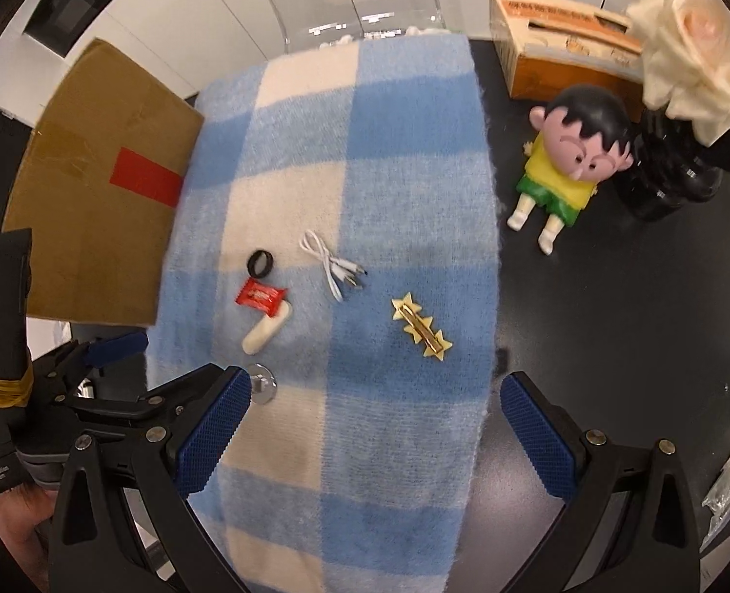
1. Can you tell if the surface at column 388, row 336 is closer to the camera than the cartoon doll? Reply YES or NO.
NO
2. Find the hair clip. Give the pixel, then the depth in centimeters.
column 420, row 327, 22 cm
3. I'm wondering how far the surface at column 306, row 97 is from the surface at column 549, row 415. A rough figure will do.
35 cm
4. How far from the camera would you say the surface at column 158, row 334 is? A rough figure will do.
30 cm
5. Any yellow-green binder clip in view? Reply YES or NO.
NO
